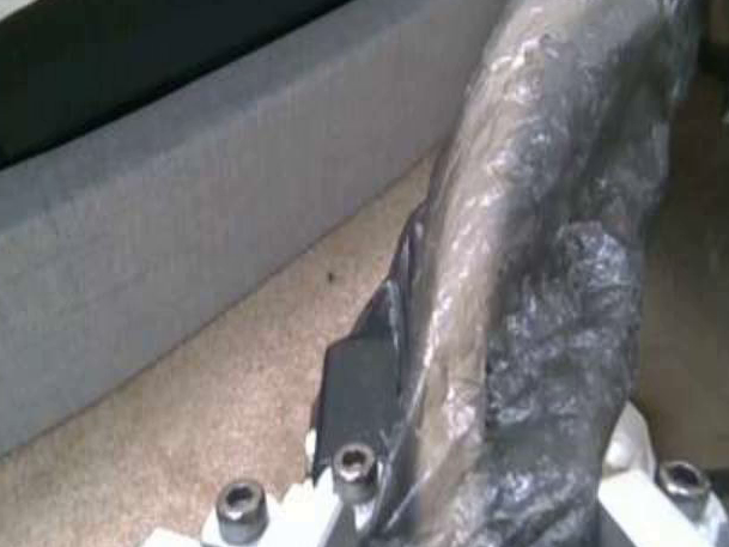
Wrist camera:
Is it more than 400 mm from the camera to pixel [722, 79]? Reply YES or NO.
NO
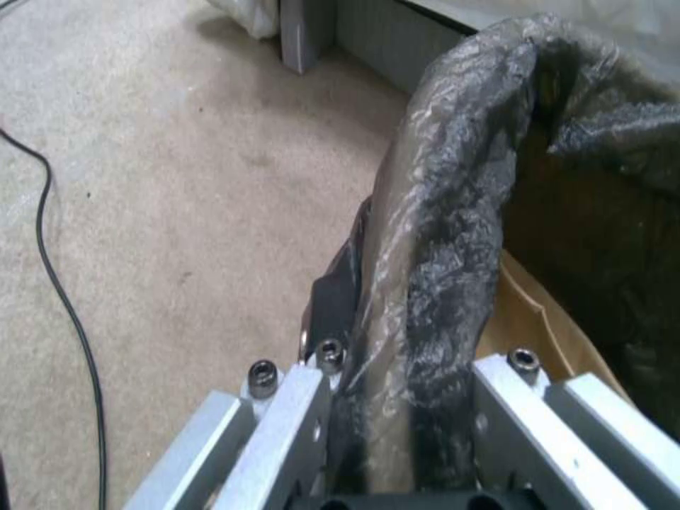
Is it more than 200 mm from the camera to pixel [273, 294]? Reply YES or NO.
YES
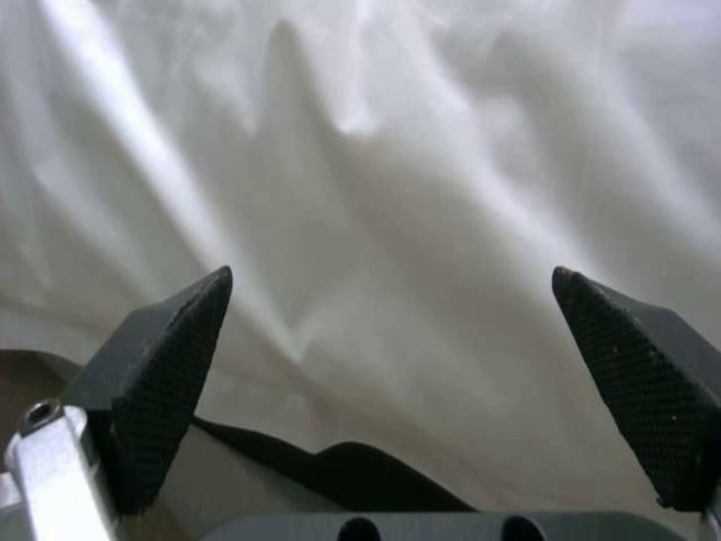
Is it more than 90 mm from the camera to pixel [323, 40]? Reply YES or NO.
YES
